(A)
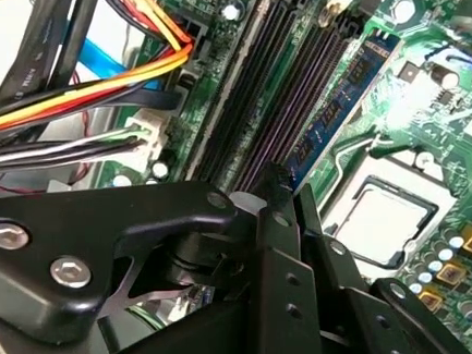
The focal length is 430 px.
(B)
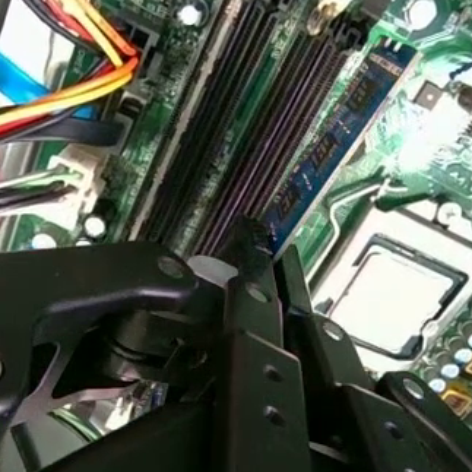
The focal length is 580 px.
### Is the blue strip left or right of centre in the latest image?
Right.

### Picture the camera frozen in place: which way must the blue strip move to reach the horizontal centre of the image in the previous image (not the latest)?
Left.

